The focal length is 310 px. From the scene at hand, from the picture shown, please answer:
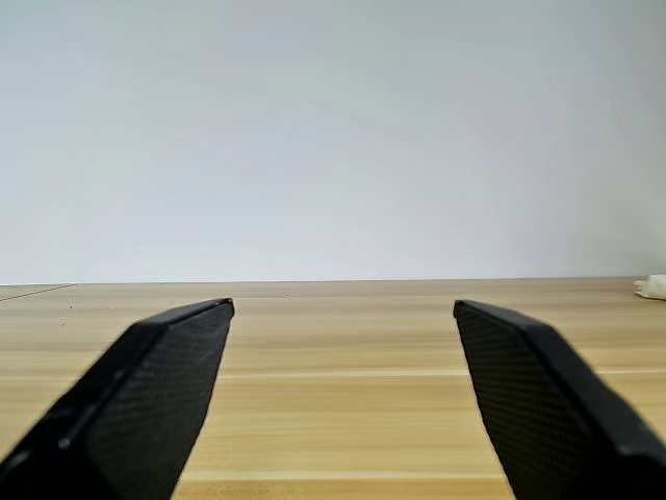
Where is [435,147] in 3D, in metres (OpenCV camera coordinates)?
(0.179, -0.224, 0.570)

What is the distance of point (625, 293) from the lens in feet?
1.81

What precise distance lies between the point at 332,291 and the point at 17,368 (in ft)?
1.38

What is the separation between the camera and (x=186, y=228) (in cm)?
60.0

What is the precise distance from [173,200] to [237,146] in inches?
6.24

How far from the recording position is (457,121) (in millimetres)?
560

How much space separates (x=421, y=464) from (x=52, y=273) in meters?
0.75

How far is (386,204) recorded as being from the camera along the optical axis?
592mm

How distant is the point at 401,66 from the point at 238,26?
0.28m

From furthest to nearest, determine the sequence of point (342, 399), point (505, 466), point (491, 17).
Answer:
point (491, 17) → point (342, 399) → point (505, 466)

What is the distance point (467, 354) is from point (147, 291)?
2.058 ft

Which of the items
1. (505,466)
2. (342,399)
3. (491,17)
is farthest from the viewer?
(491,17)

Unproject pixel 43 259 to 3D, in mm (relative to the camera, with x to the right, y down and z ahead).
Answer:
(-572, -22, 612)

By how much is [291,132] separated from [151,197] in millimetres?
288

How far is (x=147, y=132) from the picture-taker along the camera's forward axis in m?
0.56

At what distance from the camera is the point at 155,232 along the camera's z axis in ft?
1.97

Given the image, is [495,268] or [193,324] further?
[495,268]

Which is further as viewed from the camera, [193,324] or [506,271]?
[506,271]

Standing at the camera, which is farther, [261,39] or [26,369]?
[261,39]

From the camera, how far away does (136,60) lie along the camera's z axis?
537 mm

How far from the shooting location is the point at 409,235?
609 millimetres

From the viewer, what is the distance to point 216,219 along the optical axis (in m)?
0.60

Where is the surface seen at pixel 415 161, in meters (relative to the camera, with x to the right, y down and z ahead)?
(0.145, -0.199, 0.575)
